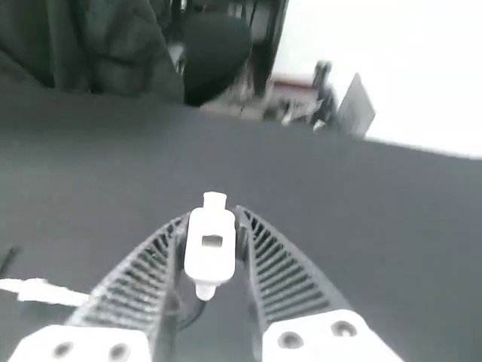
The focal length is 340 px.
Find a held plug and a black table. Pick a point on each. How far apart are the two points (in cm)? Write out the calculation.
Held plug: at (207, 249), depth: about 11.9 cm
Black table: at (376, 219), depth: about 33.7 cm
Gap in the image plane: about 14.9 cm
Depth gap = 33.7 - 11.9 = 21.8 cm
Straight-line distance = sqrt(gap in the image plane^2 + depth gap^2) = sqrt(14.9^2 + 21.8^2) = 26.4 cm
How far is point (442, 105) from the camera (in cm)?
140.9
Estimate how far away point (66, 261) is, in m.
0.266
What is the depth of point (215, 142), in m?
0.386
